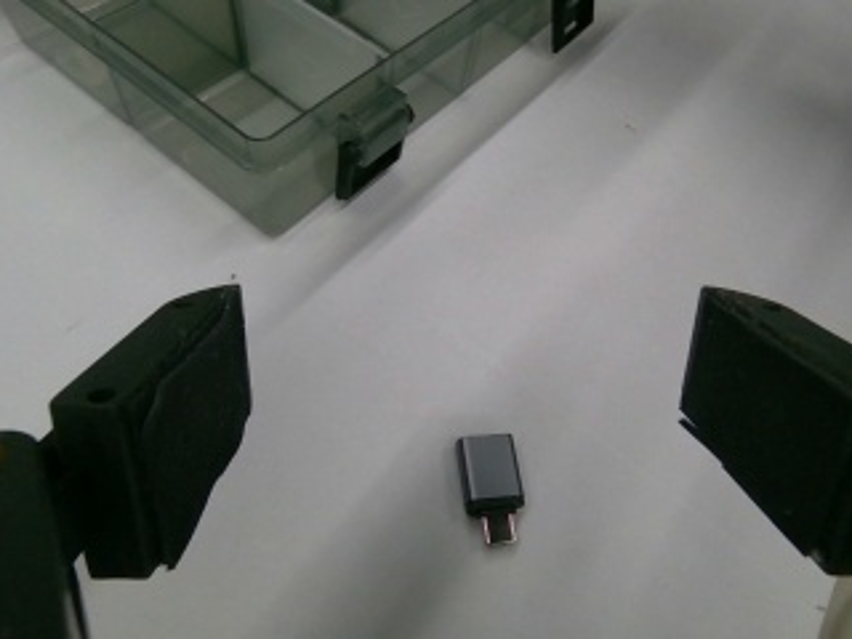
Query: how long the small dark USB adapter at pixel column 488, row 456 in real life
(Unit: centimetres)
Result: 2.7 cm
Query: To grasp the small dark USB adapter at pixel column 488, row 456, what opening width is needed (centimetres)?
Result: 1.4 cm
